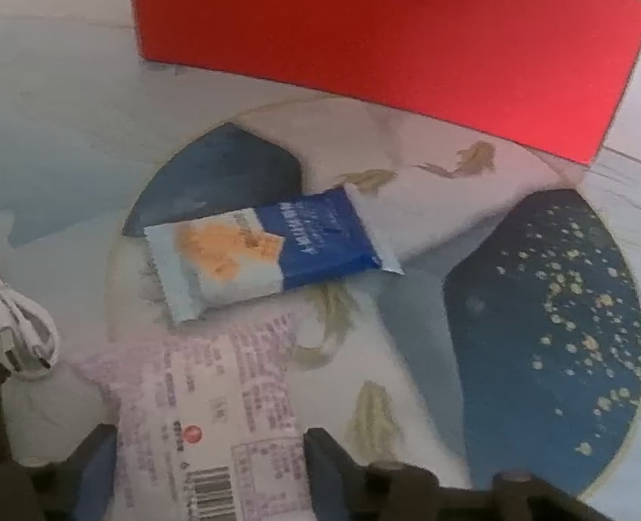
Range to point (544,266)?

0.256 metres.

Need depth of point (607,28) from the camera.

0.242 metres.

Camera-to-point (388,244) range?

0.254 metres.

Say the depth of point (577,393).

0.215 metres.

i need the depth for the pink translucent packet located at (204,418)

0.127 metres.

